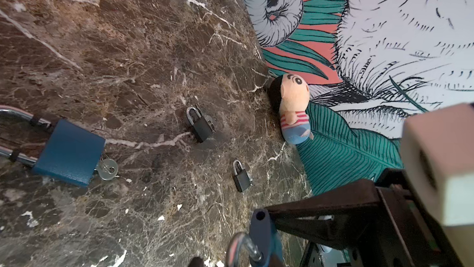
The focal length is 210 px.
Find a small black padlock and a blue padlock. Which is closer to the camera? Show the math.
Small black padlock: at (242, 179), depth ≈ 37.2 cm
Blue padlock: at (70, 160), depth ≈ 17.7 cm
Comparison: 17.7 < 37.2
Closer to the camera: blue padlock
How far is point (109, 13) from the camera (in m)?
0.262
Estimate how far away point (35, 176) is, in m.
0.170
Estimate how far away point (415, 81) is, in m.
0.533
